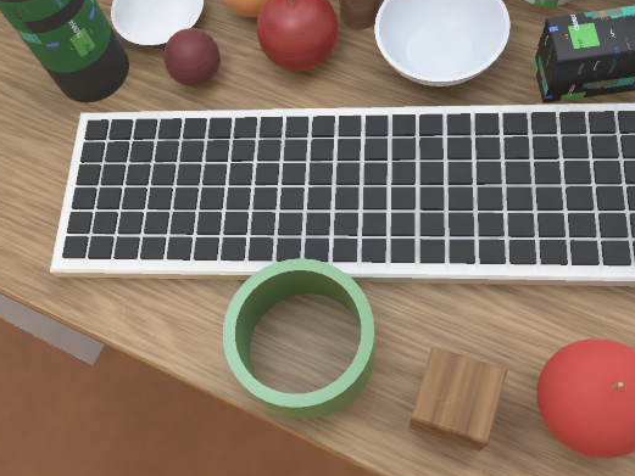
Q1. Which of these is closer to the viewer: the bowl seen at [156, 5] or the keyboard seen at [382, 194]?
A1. the keyboard

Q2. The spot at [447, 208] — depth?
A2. 47 cm

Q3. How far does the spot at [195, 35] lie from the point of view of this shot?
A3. 51 cm

